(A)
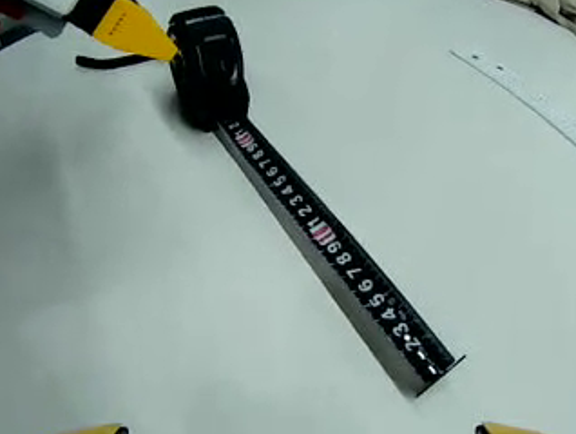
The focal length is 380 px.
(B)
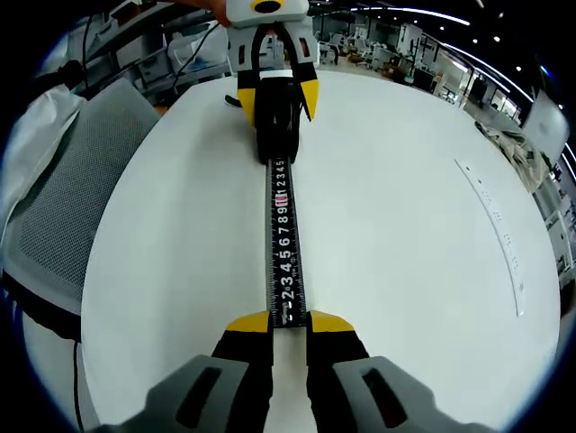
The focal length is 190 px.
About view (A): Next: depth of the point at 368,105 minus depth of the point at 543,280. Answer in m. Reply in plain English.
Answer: Relative to the camera, the point at 368,105 is deeper than the point at 543,280 by 0.110 meters.
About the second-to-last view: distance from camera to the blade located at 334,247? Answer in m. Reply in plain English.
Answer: In camera coordinates, the blade located at 334,247 has a depth of 0.214 meters.
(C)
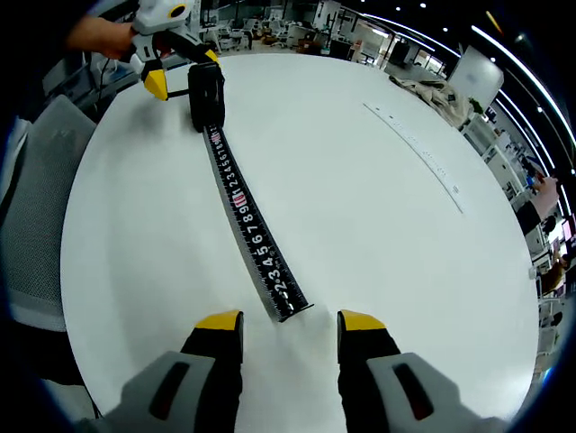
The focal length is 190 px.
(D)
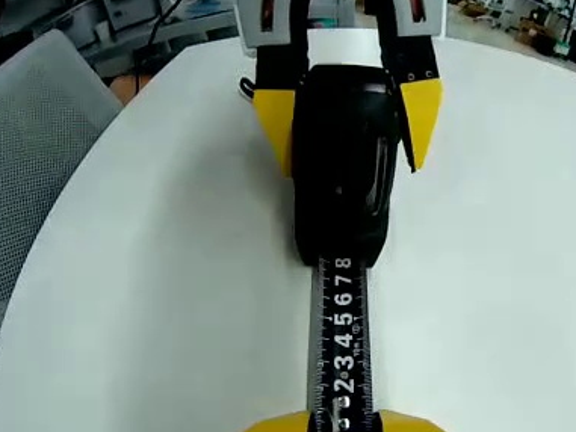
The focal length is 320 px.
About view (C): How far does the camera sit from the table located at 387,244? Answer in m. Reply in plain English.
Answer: The z-distance from the camera to the table located at 387,244 is 0.174 meters.
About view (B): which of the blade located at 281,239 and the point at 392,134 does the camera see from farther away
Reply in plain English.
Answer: Of the pair the blade located at 281,239 and the point at 392,134, the one farther out is the point at 392,134.
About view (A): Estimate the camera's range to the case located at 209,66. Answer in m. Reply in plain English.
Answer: The case located at 209,66 appears at a camera distance of 0.258 meters.
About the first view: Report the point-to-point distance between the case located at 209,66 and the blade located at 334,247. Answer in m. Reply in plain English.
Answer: A straight line from the case located at 209,66 to the blade located at 334,247 would be 0.157 meters long.
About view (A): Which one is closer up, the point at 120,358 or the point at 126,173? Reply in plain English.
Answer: When the point at 120,358 and the point at 126,173 are compared by distance to the camera, the closer is the point at 120,358.
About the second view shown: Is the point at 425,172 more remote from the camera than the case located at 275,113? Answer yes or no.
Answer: yes
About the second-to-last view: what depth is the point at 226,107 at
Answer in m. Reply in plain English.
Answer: The distance from the camera to the point at 226,107 is 0.246 meters.
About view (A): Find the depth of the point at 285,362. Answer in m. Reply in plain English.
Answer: The range from the camera to the point at 285,362 is 0.181 meters.
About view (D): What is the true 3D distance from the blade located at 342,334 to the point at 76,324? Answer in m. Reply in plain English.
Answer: The point at 76,324 lies at a distance from the blade located at 342,334 of about 0.162 meters.
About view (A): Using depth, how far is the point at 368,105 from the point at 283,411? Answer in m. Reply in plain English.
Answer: As the crow flies, the point at 368,105 to the point at 283,411 is 0.258 meters.
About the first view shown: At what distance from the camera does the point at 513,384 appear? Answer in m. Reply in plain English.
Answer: The distance between the lens and the point at 513,384 is 0.171 meters.
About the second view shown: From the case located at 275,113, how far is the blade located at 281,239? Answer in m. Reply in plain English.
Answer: A string stretched from the case located at 275,113 to the blade located at 281,239 would measure 0.116 meters.
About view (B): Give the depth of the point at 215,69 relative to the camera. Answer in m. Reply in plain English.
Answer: The point at 215,69 appears at a camera distance of 0.716 meters.
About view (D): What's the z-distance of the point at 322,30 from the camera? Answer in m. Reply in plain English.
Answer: From where the picture was taken, the point at 322,30 is about 0.476 meters away.
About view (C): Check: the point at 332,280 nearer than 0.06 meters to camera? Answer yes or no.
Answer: no
